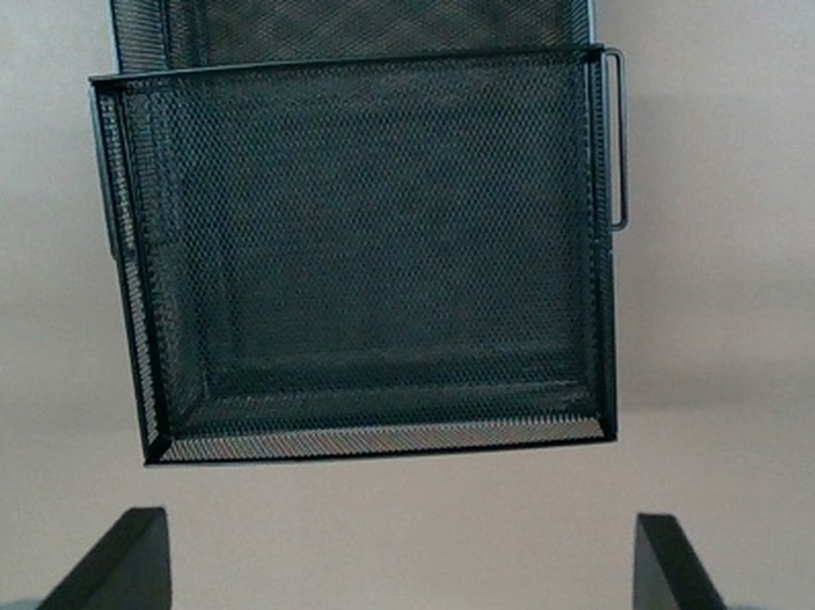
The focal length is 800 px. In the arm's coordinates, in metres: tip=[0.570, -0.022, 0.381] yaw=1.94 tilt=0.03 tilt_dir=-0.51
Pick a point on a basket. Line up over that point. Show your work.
Basket: at (355, 160)
Where the gripper would land: (451, 259)
Error right in the picture: about -0.063 m
Error up in the picture: about 0.068 m
Picture right, in the arm's axes = (cos(yaw), sin(yaw)) = (cos(1.94), sin(1.94)) = (-0.361, 0.933)
Picture up, in the arm's axes = (-sin(yaw), cos(yaw)) = (-0.933, -0.361)
Move = error right * picture right + error up * picture up = -0.063 * (-0.361, 0.933) + 0.068 * (-0.933, -0.361) = (-0.041, -0.083) m
Goal = tip + move = (0.570, -0.022) + (-0.041, -0.083) = (0.529, -0.105) m
Distance to move = sqrt((-0.041)^2 + (-0.083)^2) = 0.093 m
Lined up before moving (within 0.02 m)? 0.093 >= 0.02, so no
